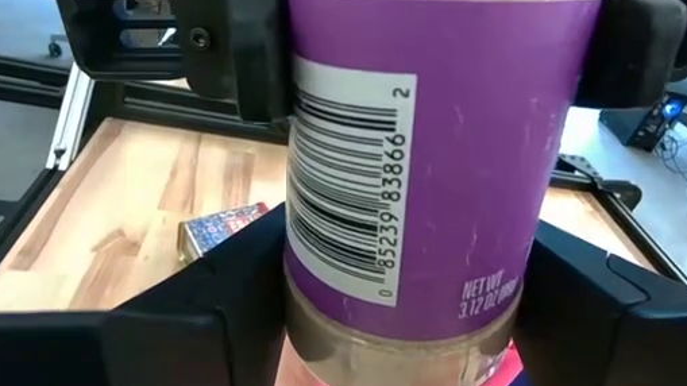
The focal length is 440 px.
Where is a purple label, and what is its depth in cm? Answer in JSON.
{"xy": [479, 58], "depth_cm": 4.7}
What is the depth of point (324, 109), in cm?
5.4
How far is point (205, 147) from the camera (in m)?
0.549
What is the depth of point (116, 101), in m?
0.547
